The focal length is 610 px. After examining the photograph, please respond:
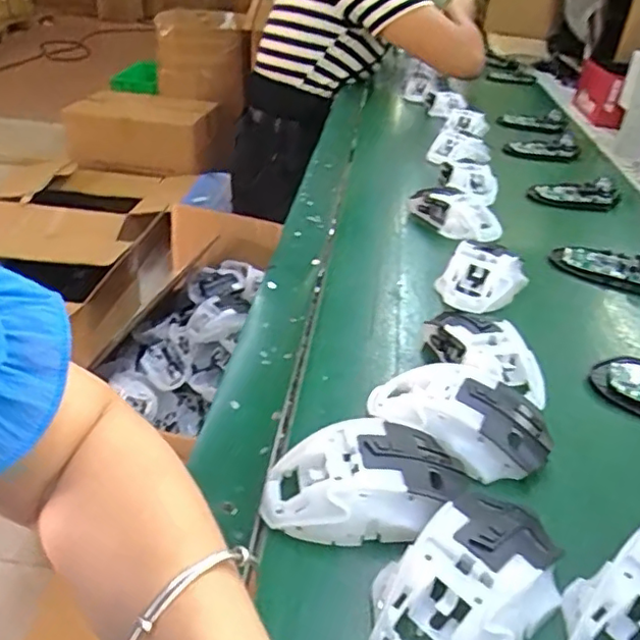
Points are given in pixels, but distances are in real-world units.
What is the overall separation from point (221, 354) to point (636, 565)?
731mm

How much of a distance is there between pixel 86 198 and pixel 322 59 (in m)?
1.142

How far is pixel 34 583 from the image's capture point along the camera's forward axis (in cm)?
110.4

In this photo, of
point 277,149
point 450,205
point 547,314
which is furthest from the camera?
point 277,149

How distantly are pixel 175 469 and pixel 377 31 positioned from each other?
105.8 cm

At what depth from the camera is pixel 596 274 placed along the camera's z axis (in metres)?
0.604

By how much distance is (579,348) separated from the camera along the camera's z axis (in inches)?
19.68

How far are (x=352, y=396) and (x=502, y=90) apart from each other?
1166 mm

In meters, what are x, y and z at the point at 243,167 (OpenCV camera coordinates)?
(-0.176, -0.349, 1.403)

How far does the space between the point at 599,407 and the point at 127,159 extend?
1950 millimetres

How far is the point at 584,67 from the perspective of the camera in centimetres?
121.0

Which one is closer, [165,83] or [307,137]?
[307,137]

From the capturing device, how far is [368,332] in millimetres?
515

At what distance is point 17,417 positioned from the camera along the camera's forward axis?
26.4 cm

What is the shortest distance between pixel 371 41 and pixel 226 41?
131.4 centimetres

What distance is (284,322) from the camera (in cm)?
50.9

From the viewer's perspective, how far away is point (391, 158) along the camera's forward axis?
0.955 meters

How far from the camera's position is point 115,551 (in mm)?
262

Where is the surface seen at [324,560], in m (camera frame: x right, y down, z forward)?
(0.002, 0.127, 0.325)

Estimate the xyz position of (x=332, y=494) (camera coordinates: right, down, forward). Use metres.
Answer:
(0.007, 0.094, 0.328)

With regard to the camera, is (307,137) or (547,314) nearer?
(547,314)

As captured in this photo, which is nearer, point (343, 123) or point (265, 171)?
point (343, 123)

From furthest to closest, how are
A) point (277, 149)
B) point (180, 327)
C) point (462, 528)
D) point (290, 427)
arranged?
1. point (277, 149)
2. point (180, 327)
3. point (290, 427)
4. point (462, 528)
